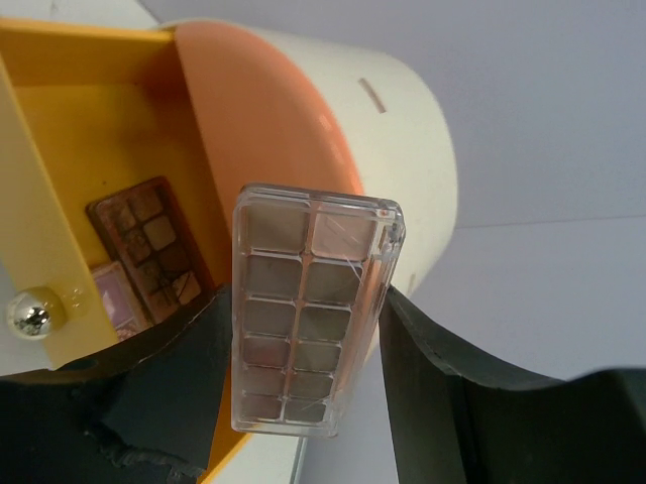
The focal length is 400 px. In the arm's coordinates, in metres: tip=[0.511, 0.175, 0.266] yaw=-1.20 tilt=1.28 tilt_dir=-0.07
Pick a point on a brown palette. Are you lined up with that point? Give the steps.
Brown palette: at (151, 247)
Where the gripper would land if lowered vertically: (306, 291)
Offset right in the picture ≈ 0.018 m, ignoring height (the point only appears left of the landing spot because of the viewpoint)
Offset up in the picture ≈ 0.032 m
Picture right, in the arm's axes = (cos(yaw), sin(yaw)) = (cos(-1.20), sin(-1.20)) = (0.362, -0.932)
Picture up, in the arm's axes = (-sin(yaw), cos(yaw)) = (0.932, 0.362)
Move = offset right × picture right + offset up × picture up = 0.018 × (0.362, -0.932) + 0.032 × (0.932, 0.362) = (0.036, -0.005) m
Target = tip + move = (0.511, 0.175) + (0.036, -0.005) = (0.547, 0.170) m
Distance to move = √(0.036² + (-0.005)²) = 0.036 m
Lined up (within 0.02 m)? 0.036 ≥ 0.02, so no
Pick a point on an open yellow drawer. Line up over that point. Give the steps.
Open yellow drawer: at (96, 111)
Where the gripper would land if lowered vertically: (306, 291)
Offset right in the picture ≈ -0.024 m
Offset up in the picture ≈ 0.106 m
Picture right, in the arm's axes = (cos(yaw), sin(yaw)) = (cos(-1.20), sin(-1.20)) = (0.362, -0.932)
Picture up, in the arm's axes = (-sin(yaw), cos(yaw)) = (0.932, 0.362)
Move = offset right × picture right + offset up × picture up = -0.024 × (0.362, -0.932) + 0.106 × (0.932, 0.362) = (0.090, 0.061) m
Target = tip + move = (0.511, 0.175) + (0.090, 0.061) = (0.601, 0.236) m
Distance to move = √(0.090² + 0.061²) = 0.109 m
Lined up before the move (within 0.02 m)? 0.109 ≥ 0.02, so no
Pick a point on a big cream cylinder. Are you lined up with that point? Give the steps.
Big cream cylinder: at (404, 131)
Where the gripper would land if lowered vertically: (306, 291)
Offset right in the picture ≈ 0.081 m
Offset up in the picture ≈ 0.095 m
Picture right, in the arm's axes = (cos(yaw), sin(yaw)) = (cos(-1.20), sin(-1.20)) = (0.362, -0.932)
Picture up, in the arm's axes = (-sin(yaw), cos(yaw)) = (0.932, 0.362)
Move = offset right × picture right + offset up × picture up = 0.081 × (0.362, -0.932) + 0.095 × (0.932, 0.362) = (0.118, -0.041) m
Target = tip + move = (0.511, 0.175) + (0.118, -0.041) = (0.629, 0.134) m
Distance to move = √(0.118² + (-0.041)²) = 0.125 m
Lined up (within 0.02 m)? 0.125 ≥ 0.02, so no
